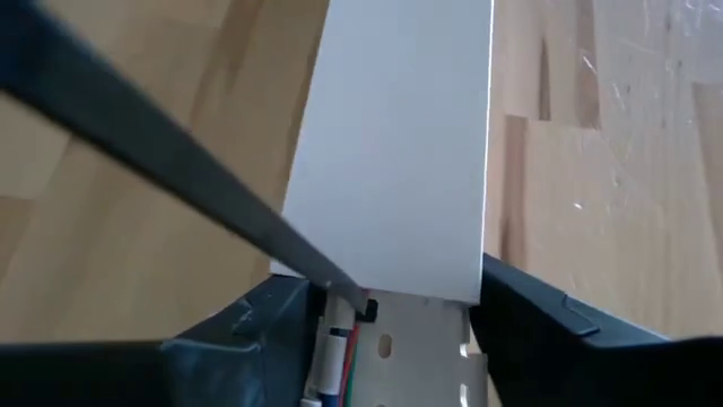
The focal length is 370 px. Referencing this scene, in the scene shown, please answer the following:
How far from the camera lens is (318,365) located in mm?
85

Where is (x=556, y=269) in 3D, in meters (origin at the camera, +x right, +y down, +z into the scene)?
(0.073, 0.024, 0.136)

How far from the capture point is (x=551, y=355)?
0.064 meters

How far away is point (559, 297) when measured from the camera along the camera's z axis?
7.3 cm

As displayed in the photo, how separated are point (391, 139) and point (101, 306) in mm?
114

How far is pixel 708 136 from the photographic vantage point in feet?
0.514

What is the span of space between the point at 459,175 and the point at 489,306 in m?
0.033

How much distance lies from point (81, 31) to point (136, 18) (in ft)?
0.076

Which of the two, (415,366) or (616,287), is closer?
(415,366)

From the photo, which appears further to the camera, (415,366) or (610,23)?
(610,23)

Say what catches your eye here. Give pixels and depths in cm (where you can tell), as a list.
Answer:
- flat lid (394,147): 9.8 cm
- channel (459,351): 8.9 cm
- dark flat strip (170,170)

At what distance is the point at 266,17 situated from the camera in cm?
16.7

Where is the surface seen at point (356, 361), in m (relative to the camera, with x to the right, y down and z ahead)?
(-0.001, 0.038, 0.090)

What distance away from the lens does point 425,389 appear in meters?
0.088

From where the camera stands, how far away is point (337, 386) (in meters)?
0.084

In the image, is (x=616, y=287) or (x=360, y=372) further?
(x=616, y=287)

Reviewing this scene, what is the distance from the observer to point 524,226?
0.461 feet

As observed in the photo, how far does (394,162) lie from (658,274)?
0.117 m
